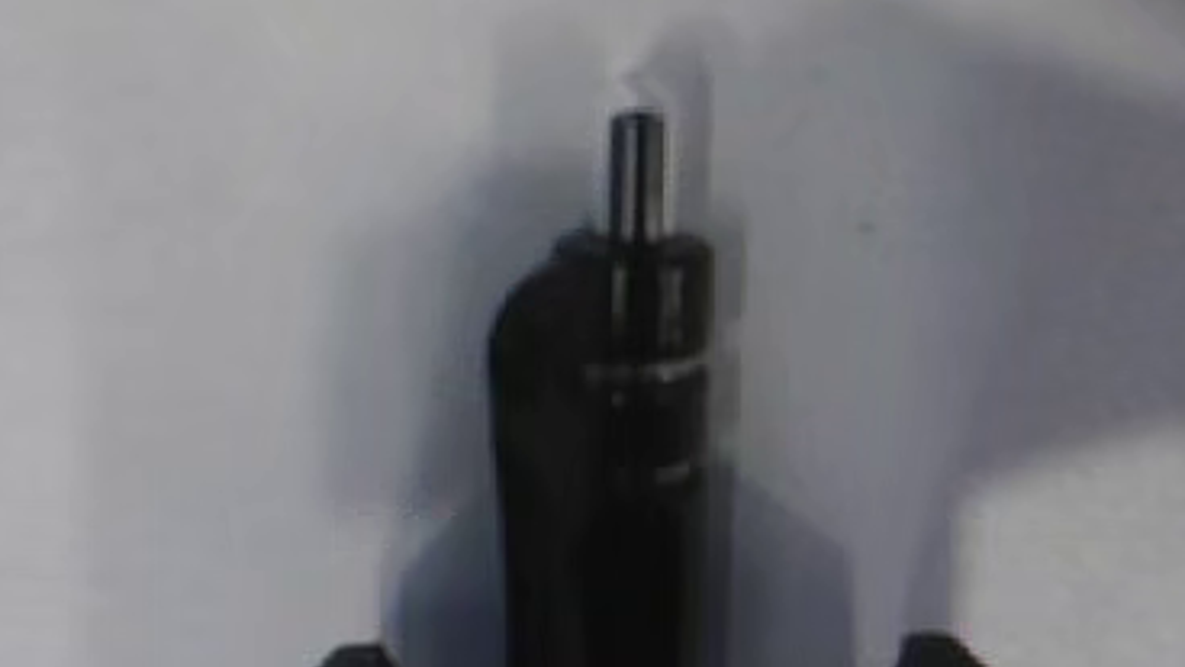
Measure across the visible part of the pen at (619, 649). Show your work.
Physical size ≈ 1.4 cm
Edge pixels: (510, 649), (697, 649)
Size in pixels = 697 − 510 = 187 px
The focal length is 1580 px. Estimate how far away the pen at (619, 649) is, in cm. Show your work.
Distance = focal length × physical size / size in pixels = 1580 × 1.4 / 187 = 11.8 cm
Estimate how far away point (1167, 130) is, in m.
0.11
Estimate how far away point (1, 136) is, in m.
0.11
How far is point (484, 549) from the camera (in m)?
0.12
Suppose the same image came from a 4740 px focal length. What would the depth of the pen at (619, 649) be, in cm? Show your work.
Distance = focal length × physical size / size in pixels = 4740 × 1.4 / 187 = 35.5 cm
